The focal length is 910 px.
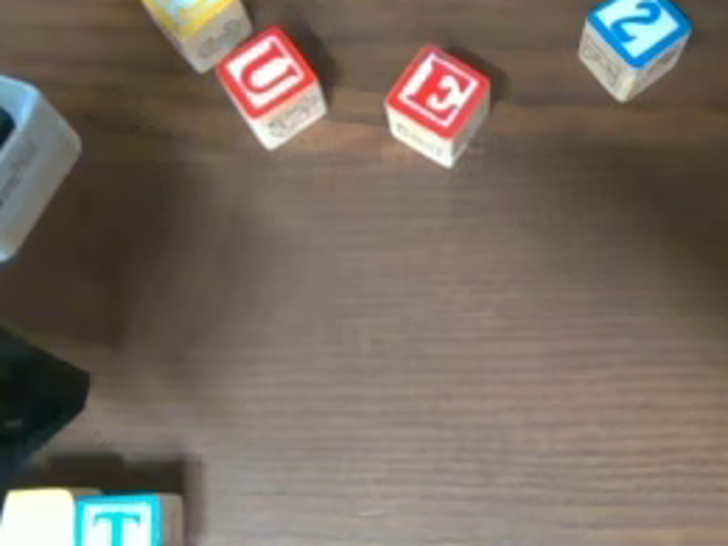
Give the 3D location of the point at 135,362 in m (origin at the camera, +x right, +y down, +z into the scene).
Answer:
(-0.088, 0.035, 0.361)

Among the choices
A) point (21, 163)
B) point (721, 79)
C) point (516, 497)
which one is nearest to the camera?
point (21, 163)

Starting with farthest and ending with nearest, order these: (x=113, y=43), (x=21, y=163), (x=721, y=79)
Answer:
(x=113, y=43) → (x=721, y=79) → (x=21, y=163)

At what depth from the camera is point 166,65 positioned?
39.2cm

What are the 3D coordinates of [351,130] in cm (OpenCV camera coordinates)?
(-0.5, -5.9, 37.6)

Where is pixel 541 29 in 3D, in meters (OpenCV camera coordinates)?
(0.075, -0.102, 0.378)

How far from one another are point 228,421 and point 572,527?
13.5 centimetres

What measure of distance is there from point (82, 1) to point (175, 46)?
1.92 inches

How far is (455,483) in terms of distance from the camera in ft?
1.10

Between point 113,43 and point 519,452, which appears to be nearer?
point 519,452

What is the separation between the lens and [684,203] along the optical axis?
1.161 ft

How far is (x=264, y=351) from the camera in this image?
356 millimetres

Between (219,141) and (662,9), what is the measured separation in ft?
0.60

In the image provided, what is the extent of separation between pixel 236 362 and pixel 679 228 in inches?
7.12

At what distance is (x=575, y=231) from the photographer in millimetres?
355

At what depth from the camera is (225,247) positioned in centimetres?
36.8

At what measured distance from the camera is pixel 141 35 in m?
0.40

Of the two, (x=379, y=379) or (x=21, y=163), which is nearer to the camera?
(x=21, y=163)

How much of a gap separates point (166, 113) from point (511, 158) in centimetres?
14.4

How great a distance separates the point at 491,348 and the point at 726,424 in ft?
0.30

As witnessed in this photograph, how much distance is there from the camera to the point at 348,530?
1.103 feet

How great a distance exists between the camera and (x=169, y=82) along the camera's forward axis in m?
0.39

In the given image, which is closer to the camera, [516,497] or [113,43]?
[516,497]
